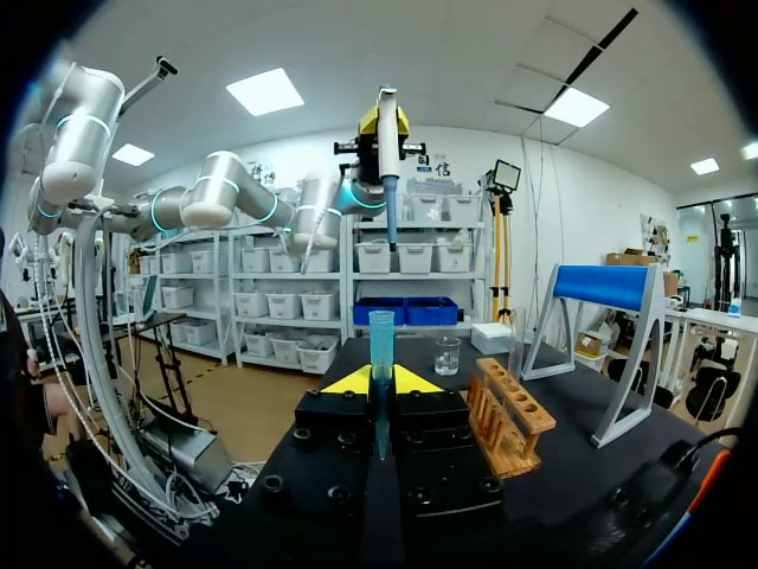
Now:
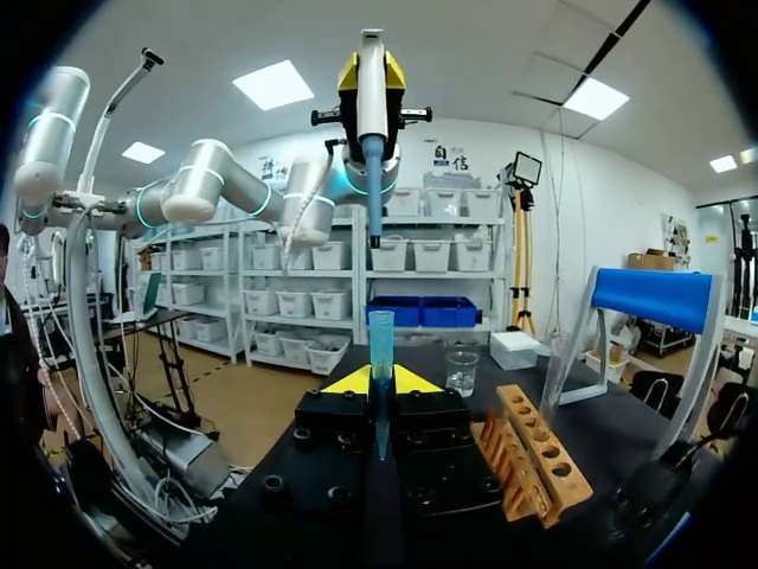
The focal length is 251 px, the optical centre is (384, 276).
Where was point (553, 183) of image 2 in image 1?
[532, 187]
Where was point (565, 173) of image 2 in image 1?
[544, 178]
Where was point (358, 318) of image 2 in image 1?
[345, 318]
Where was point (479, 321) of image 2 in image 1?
[460, 320]
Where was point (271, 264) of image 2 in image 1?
[261, 267]
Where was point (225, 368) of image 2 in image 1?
[216, 369]
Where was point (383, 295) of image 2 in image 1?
[369, 296]
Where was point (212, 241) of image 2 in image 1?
[202, 244]
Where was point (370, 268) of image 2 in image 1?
[356, 270]
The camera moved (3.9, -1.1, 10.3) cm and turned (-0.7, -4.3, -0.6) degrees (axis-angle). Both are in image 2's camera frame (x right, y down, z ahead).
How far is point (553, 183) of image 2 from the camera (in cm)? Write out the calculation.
Match in image 1: (532, 187)
Lens distortion: too large to triangulate
Estimated depth ≈ 217.4 cm
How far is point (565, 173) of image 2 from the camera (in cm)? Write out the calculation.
Match in image 1: (544, 178)
Lens distortion: too large to triangulate
Estimated depth ≈ 215.1 cm
